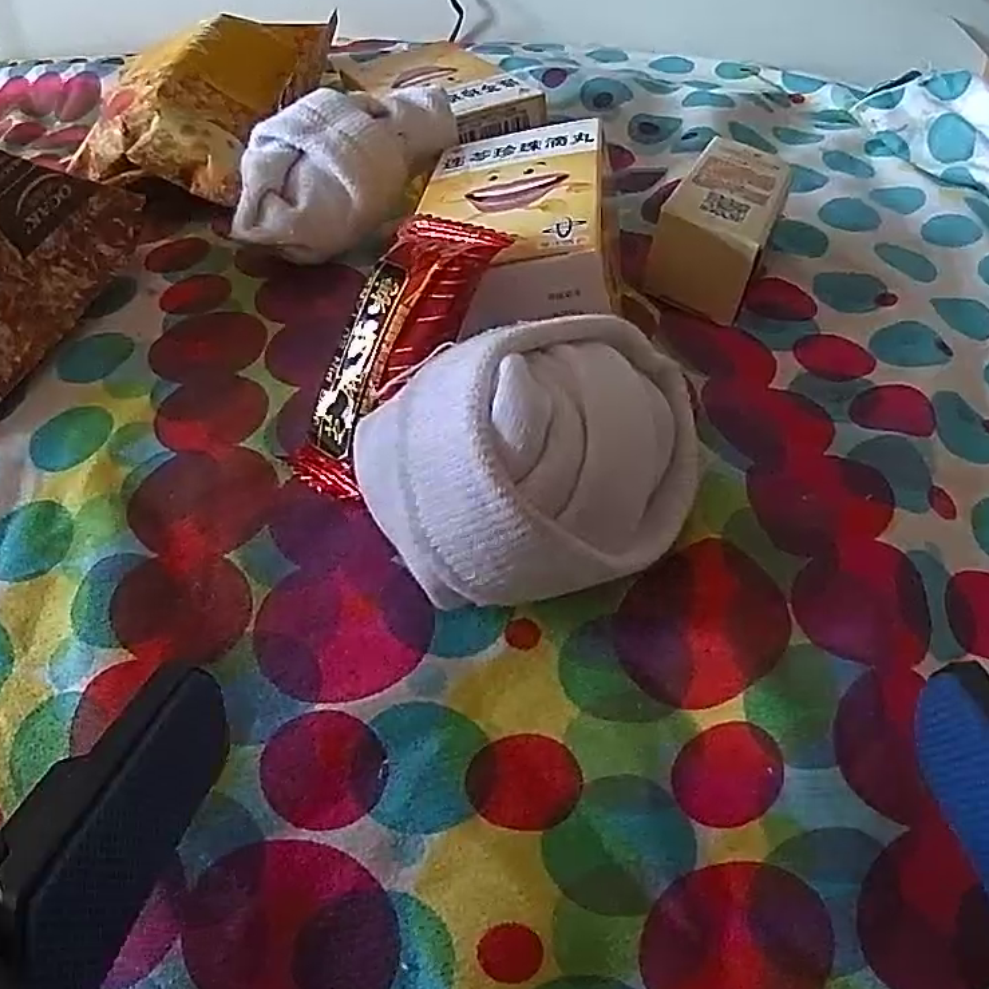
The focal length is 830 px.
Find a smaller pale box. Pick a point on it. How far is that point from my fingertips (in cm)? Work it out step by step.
Where the fingertips would meet: at (576, 658), depth ~ 12.9 cm
Smaller pale box: at (715, 230), depth ~ 21.0 cm
Forward = object depth - fingertip depth = 21.0 - 12.9 = 8.1 cm
Right of the fingertips ~ 3.7 cm
Down from the fingertips ~ -8.9 cm
Total distance = sqrt(forward**2 + right**2 + down**2) = sqrt(8.1**2 + 3.7**2 + (-8.9)**2) = 12.6 cm
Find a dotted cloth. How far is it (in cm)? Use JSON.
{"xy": [574, 861], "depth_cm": 11.4}
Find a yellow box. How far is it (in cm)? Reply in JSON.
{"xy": [541, 220], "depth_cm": 19.0}
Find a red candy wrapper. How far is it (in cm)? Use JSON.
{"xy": [400, 339], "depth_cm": 16.1}
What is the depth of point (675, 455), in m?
0.16
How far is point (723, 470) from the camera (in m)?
0.17
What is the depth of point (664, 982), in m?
0.10
